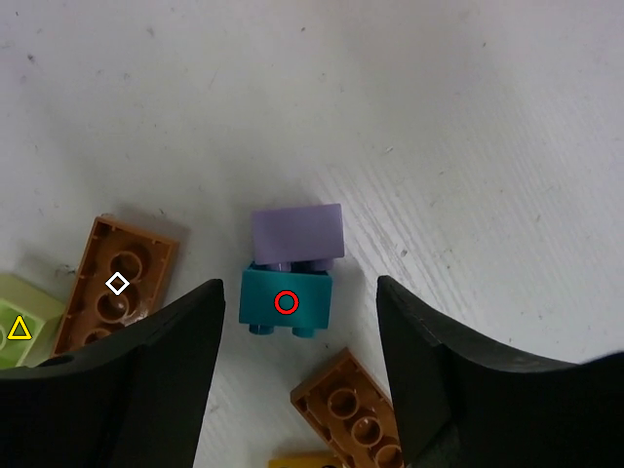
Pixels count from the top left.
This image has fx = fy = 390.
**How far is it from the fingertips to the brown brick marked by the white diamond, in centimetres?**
7.4 centimetres

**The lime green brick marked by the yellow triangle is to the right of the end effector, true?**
no

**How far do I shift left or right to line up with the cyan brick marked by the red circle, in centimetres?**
left 0.5 centimetres

